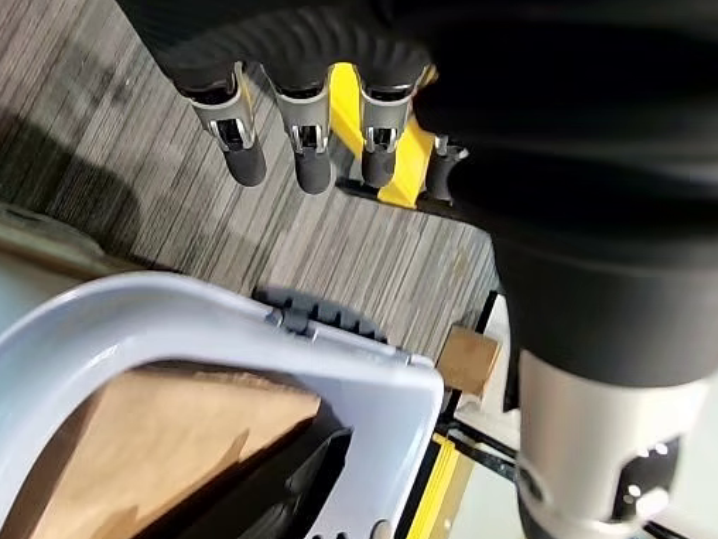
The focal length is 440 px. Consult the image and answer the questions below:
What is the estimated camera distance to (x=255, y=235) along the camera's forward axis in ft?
2.428

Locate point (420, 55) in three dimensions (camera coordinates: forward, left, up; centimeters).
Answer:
(9.1, -1.2, 4.3)

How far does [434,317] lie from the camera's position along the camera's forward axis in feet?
4.493

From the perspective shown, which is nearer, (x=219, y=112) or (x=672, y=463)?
(x=672, y=463)

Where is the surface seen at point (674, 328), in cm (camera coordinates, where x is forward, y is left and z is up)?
(5.8, -4.0, -0.8)

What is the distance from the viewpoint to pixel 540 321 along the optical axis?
68 millimetres

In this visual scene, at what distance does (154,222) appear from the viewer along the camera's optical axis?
59.6 cm

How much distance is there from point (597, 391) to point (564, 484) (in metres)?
0.023

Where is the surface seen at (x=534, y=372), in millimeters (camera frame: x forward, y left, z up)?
(74, -29, -17)

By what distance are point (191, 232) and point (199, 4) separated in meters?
0.612

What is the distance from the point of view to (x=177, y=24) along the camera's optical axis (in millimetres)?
81

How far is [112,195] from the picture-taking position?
54.5 centimetres

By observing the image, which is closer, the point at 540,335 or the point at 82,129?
the point at 540,335

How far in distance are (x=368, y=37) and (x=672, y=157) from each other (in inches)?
2.03

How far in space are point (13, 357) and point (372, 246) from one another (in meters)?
0.897

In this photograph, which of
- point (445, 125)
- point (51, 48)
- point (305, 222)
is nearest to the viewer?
point (445, 125)

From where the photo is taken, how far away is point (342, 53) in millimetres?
86

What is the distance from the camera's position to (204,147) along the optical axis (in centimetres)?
62.8

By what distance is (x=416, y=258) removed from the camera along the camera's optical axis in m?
1.187

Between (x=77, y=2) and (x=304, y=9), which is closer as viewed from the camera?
(x=304, y=9)

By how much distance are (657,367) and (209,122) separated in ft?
0.447

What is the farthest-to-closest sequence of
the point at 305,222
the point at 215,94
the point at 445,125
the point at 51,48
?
1. the point at 305,222
2. the point at 51,48
3. the point at 215,94
4. the point at 445,125

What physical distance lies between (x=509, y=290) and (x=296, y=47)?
0.192 feet
